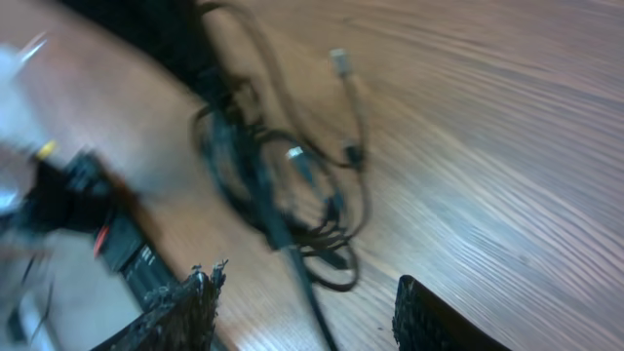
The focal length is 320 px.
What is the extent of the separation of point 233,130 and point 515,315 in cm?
32.1

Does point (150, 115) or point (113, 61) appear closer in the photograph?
point (150, 115)

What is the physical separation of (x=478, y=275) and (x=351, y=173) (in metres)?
0.175

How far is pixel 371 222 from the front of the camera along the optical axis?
1.209ft

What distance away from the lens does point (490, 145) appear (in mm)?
350

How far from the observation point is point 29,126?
66.7 centimetres

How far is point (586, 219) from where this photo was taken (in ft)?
0.990

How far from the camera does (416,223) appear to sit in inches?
13.86

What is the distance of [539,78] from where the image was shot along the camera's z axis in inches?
13.90

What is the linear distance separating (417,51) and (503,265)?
0.907 ft

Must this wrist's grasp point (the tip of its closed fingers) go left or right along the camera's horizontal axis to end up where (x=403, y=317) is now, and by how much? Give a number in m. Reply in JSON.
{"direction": "right", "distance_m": 0.026}

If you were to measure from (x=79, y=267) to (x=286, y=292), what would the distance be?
365mm

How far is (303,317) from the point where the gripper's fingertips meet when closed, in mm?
298

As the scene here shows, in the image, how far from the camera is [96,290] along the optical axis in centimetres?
47.8

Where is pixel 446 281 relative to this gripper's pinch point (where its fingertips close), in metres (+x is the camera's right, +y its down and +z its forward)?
(0.141, 0.076, 0.231)

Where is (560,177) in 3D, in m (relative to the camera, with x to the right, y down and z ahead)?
(0.255, 0.004, 0.319)

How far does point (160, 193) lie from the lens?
1.607ft

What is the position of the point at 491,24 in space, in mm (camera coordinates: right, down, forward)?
(227, -186, 390)

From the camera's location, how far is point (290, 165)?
0.428m

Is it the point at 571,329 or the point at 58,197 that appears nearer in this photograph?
the point at 571,329

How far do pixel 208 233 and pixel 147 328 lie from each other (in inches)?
15.66

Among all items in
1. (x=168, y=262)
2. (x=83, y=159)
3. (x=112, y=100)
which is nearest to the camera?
(x=168, y=262)

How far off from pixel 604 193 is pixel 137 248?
1.821 ft

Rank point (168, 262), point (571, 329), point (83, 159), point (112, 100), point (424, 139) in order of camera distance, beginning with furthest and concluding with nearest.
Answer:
point (112, 100) → point (83, 159) → point (168, 262) → point (424, 139) → point (571, 329)

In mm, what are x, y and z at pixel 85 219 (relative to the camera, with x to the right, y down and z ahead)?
(-312, 64, 436)

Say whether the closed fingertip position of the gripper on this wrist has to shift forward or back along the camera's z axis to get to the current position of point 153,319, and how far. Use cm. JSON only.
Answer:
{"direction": "back", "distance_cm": 3.0}

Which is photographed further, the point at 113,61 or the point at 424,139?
the point at 113,61
